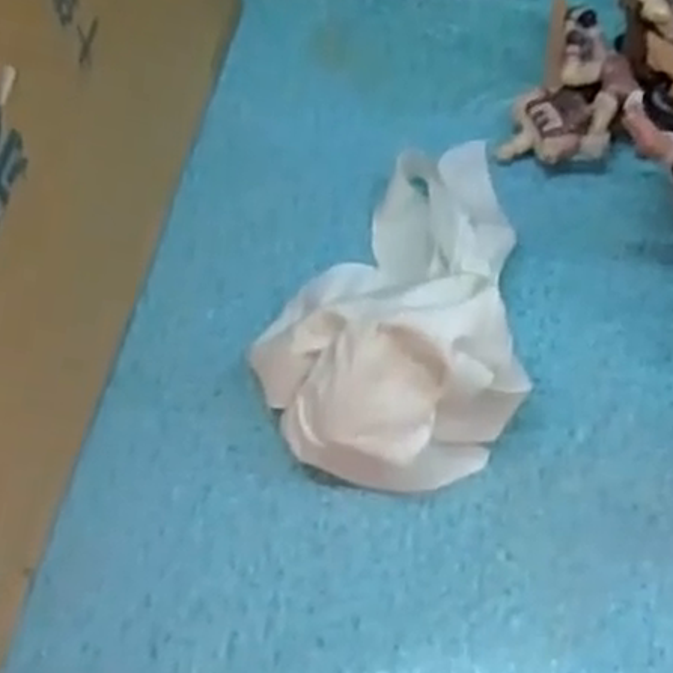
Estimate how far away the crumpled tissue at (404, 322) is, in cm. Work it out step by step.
Opposite edges: (404, 150), (402, 492)
Real span ≈ 11.3 cm
Span in the image = √((404 − 402)² + (492 − 150)²) = 342 px
Focal length ≈ 1110 px
Depth = focal length × real span / span in the image = 1110 × 11.3 / 342 = 36.7 cm
